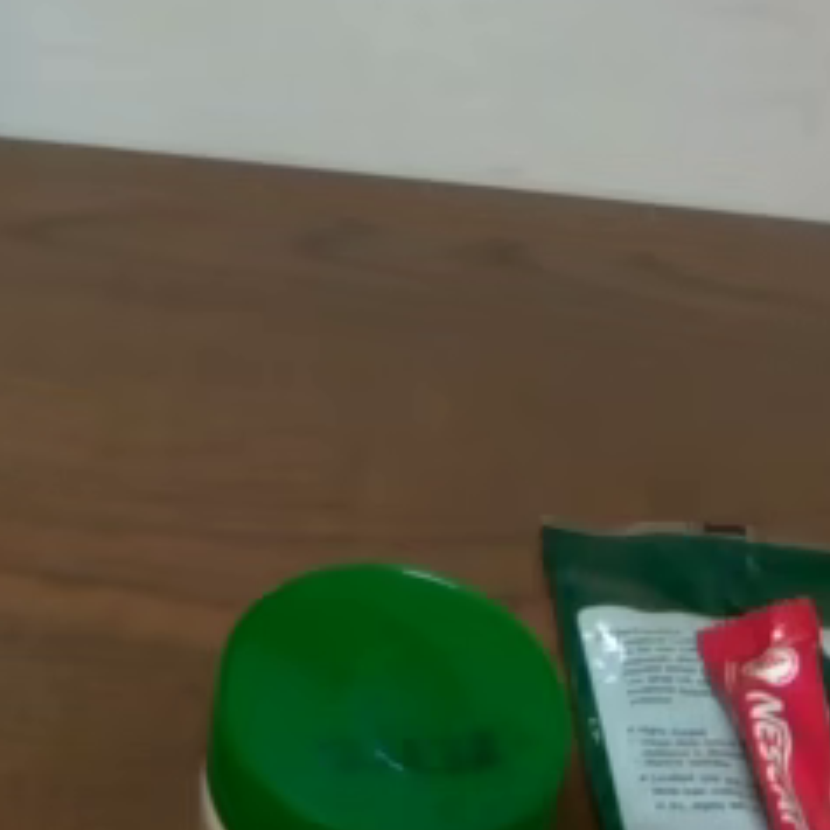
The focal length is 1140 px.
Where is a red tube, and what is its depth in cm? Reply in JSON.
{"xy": [758, 649], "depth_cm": 30.4}
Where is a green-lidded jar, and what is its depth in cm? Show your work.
Pixel: (383, 768)
Edges: (209, 758), (562, 780)
Span in the image = √((562 − 209)² + (780 − 758)²) = 354 px
Actual span ≈ 6.1 cm
Depth = focal length × actual span / span in the image = 1140 × 6.1 / 354 = 19.6 cm
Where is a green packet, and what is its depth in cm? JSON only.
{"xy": [649, 583], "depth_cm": 35.5}
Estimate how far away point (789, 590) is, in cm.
35.8
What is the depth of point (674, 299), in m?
0.53
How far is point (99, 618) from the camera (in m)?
0.33
